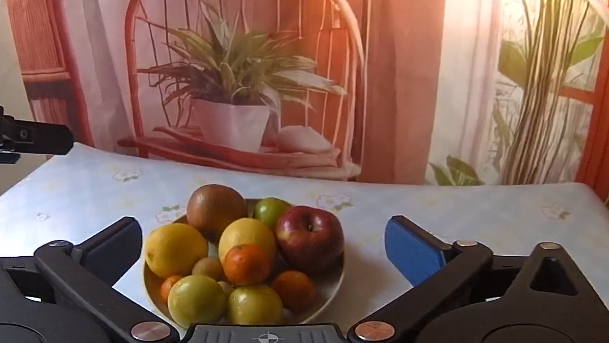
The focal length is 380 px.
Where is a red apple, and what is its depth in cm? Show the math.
Pixel: (311, 238)
Edges: (302, 205), (319, 273)
Apparent span = sqrt((319 - 302)^2 + (273 - 205)^2) = 70 px
True span: about 6.8 cm
Depth = focal length * true span / apparent span = 380 * 6.8 / 70 = 36.9 cm
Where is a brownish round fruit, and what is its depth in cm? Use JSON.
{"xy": [215, 207], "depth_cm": 38.7}
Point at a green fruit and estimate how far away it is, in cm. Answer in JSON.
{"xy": [271, 210], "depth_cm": 40.0}
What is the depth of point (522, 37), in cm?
45.4
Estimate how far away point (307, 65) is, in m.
0.57
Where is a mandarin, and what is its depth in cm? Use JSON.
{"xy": [247, 264], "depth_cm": 30.4}
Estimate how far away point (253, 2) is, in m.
0.54
